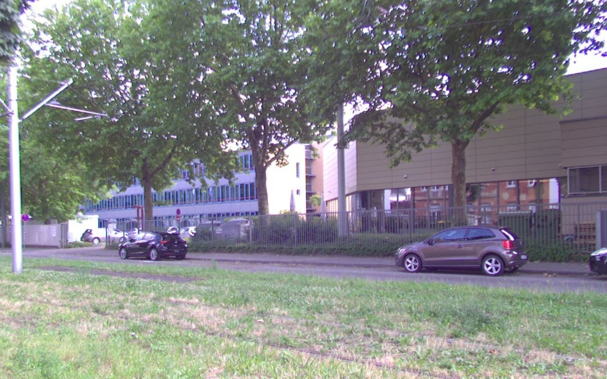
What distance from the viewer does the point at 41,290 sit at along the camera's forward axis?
11516mm

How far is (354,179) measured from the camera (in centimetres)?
3176

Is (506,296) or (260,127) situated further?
(260,127)

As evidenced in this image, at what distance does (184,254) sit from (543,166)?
1801 cm

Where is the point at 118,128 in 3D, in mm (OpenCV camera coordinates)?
(-11320, -3628, 30321)

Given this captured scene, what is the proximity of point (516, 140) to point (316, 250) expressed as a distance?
11.5m

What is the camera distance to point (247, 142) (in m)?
32.2

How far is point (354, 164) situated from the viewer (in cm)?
3177

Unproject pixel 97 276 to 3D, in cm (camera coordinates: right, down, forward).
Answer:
(-655, 269, 1537)

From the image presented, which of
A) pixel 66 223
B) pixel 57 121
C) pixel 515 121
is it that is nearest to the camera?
pixel 515 121

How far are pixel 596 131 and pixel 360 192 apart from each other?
554 inches

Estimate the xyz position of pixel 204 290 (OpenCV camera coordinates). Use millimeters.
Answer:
(-2178, 2149, 10668)

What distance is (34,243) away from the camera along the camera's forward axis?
4203 cm

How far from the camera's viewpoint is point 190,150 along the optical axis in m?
34.5

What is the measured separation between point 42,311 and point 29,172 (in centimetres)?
3626

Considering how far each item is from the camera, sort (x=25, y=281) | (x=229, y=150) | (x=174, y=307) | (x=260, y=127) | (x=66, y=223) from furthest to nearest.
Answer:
(x=66, y=223) → (x=229, y=150) → (x=260, y=127) → (x=25, y=281) → (x=174, y=307)

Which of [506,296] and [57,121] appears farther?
[57,121]

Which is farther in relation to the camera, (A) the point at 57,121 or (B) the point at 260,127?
(A) the point at 57,121

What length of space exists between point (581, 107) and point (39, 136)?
101 feet

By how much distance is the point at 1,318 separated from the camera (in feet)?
25.0

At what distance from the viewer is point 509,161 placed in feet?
84.5

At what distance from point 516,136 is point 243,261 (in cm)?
1483

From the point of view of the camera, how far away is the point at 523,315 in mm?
7512
